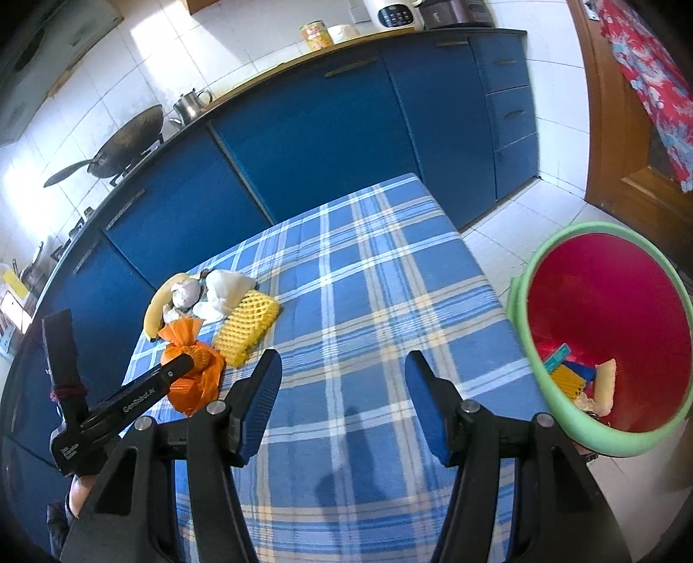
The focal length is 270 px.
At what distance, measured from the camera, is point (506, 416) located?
132 mm

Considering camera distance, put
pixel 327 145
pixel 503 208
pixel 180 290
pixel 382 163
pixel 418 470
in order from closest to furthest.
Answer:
pixel 418 470
pixel 180 290
pixel 327 145
pixel 382 163
pixel 503 208

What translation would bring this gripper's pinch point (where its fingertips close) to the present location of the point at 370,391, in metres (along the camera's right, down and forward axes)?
(0.018, 0.041, 0.055)

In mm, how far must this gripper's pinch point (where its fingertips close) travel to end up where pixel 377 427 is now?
73

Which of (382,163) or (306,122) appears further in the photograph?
(382,163)

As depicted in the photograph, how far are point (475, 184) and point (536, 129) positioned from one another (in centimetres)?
53.6

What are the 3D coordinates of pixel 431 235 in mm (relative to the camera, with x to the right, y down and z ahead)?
(91, -53, 267)

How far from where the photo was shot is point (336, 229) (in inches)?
13.49

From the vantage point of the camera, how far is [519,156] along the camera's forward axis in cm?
89.4

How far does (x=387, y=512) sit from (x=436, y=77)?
3.053 ft

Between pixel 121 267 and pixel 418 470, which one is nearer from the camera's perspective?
pixel 418 470

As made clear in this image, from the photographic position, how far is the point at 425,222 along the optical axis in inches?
11.18

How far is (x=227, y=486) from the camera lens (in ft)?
0.151

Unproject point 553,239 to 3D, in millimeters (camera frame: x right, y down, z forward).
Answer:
(223, -50, 216)

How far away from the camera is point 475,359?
168mm

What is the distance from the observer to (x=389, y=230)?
29.8 cm

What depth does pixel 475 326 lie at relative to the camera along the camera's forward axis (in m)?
0.184

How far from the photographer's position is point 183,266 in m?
0.615

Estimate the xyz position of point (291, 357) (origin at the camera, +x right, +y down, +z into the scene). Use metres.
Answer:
(-0.049, 0.065, 0.234)

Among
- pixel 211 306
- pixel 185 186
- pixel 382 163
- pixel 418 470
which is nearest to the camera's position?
pixel 418 470

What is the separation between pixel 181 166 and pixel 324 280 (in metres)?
0.485

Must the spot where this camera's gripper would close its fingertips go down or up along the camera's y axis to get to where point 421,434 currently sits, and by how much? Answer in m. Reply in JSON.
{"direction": "down", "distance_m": 0.060}

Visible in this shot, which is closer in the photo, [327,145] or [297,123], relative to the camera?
[297,123]

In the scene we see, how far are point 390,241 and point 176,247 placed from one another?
56.7 cm

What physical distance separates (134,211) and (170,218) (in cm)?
10.5

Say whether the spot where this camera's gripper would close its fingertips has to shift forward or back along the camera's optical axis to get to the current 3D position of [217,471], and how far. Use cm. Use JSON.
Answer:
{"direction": "back", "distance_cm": 8.0}

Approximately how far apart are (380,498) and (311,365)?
4.89 inches
